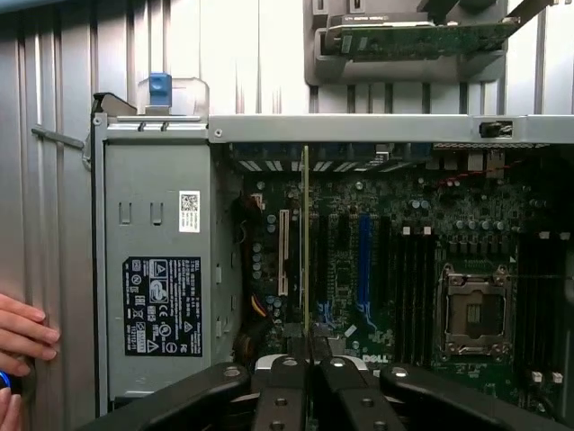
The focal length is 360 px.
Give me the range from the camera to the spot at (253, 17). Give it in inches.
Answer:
about 14.8in
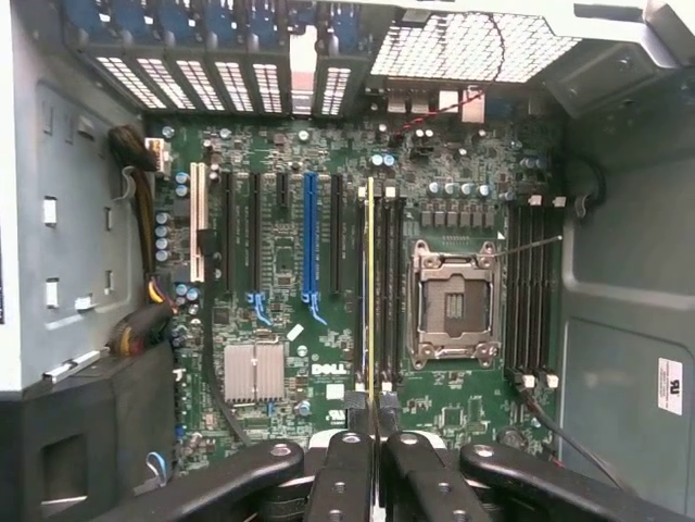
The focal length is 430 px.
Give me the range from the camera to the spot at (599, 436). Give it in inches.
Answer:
about 12.2in
